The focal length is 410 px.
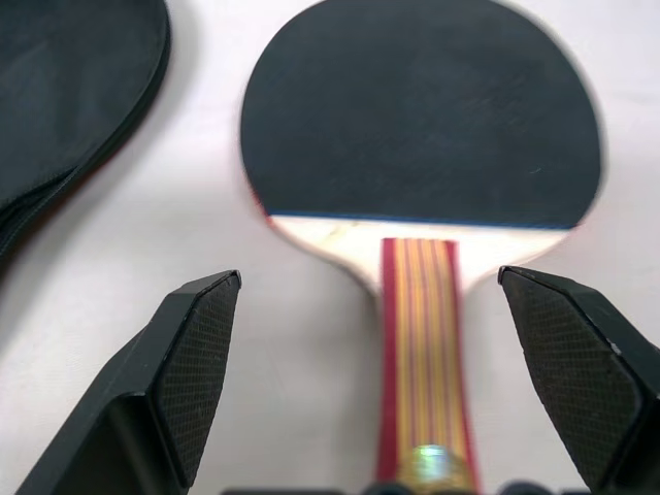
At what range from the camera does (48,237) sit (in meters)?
0.155

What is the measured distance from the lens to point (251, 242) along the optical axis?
0.508 feet

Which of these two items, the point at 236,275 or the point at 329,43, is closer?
the point at 236,275

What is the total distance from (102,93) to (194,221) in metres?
0.075

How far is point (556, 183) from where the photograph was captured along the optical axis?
0.519 feet

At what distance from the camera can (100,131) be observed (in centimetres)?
16.8

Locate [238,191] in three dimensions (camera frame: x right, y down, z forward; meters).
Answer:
(-0.034, -0.023, 0.165)

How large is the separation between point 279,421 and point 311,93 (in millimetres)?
128

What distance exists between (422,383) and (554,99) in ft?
0.455

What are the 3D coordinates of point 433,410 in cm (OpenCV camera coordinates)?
(3.1, 4.6, 11.4)

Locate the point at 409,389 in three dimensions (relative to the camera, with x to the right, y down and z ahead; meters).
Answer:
(0.025, 0.041, 0.118)

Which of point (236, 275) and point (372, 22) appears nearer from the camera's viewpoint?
point (236, 275)

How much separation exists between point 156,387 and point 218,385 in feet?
0.092

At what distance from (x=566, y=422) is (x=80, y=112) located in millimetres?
195

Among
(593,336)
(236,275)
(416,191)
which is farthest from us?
(416,191)

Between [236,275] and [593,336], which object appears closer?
[593,336]

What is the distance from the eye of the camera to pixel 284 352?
0.136 m

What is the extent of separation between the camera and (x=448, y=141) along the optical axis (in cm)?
16.4

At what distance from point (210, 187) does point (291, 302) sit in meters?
0.060

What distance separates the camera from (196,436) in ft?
0.242

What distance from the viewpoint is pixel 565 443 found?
0.078 meters

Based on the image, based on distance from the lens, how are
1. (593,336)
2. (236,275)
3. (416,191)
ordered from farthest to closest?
(416,191), (236,275), (593,336)

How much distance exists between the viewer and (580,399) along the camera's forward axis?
2.89 inches
